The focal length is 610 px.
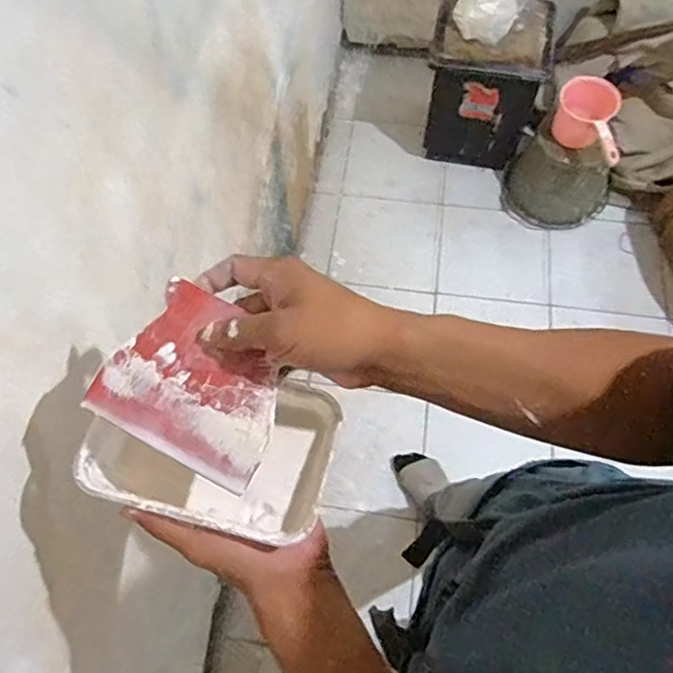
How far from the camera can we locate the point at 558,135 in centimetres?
146.6

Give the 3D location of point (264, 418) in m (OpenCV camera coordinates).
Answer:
(-0.047, 0.053, 0.393)

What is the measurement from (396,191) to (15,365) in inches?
55.49

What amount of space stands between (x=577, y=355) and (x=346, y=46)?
1686 mm

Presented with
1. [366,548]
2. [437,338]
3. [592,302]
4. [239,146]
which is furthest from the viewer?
[592,302]

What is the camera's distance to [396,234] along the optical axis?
1.651 metres

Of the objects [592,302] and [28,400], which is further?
[592,302]

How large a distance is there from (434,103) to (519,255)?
1.483 ft

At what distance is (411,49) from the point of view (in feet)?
6.082

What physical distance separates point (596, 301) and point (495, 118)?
527 millimetres

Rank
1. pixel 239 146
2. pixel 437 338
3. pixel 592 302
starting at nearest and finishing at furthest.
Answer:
pixel 437 338, pixel 239 146, pixel 592 302

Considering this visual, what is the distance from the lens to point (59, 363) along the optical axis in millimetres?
489

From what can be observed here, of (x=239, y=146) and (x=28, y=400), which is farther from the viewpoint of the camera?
(x=239, y=146)

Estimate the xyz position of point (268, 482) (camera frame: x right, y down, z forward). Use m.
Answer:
(-0.049, 0.105, 0.438)

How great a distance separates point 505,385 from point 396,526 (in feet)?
3.252

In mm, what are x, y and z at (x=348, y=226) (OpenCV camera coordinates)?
(32, -297, 1644)

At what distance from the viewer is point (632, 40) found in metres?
1.598

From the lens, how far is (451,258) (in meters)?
1.630

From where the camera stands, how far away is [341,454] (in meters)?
1.388

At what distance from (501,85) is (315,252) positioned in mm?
629

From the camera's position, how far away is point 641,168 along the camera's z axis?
5.285ft

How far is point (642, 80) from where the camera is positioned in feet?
4.866

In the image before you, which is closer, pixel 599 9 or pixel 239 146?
pixel 239 146
